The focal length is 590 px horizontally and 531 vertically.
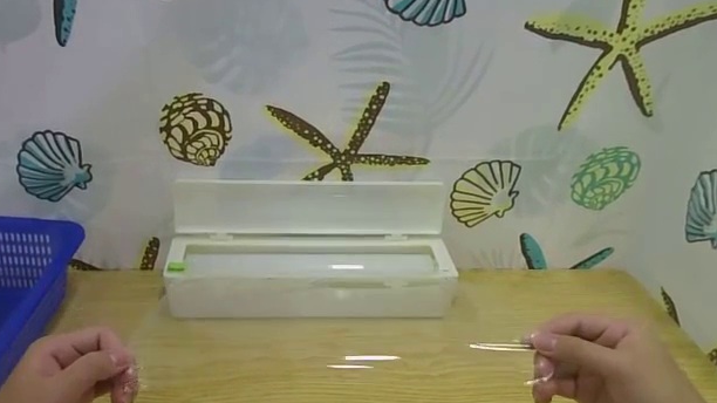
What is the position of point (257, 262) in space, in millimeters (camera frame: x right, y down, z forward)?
(-123, 82, 704)

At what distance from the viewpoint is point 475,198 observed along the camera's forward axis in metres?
0.766

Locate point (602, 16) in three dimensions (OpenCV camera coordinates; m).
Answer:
(0.255, -0.216, 0.656)

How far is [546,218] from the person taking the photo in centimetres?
79.8

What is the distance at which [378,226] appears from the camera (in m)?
0.741

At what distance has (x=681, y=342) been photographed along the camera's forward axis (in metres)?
0.719

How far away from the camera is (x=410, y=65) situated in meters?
0.652

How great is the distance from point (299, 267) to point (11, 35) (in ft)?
1.376

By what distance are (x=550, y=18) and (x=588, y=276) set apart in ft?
1.309

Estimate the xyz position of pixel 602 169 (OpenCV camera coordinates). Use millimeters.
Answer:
(301, -42, 762)

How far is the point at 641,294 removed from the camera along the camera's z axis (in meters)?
0.804

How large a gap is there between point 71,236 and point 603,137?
0.639m

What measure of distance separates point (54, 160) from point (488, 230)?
54.8 cm

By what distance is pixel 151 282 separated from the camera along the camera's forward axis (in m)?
0.739

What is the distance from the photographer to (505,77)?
680 millimetres

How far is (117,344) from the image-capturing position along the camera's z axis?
377 mm
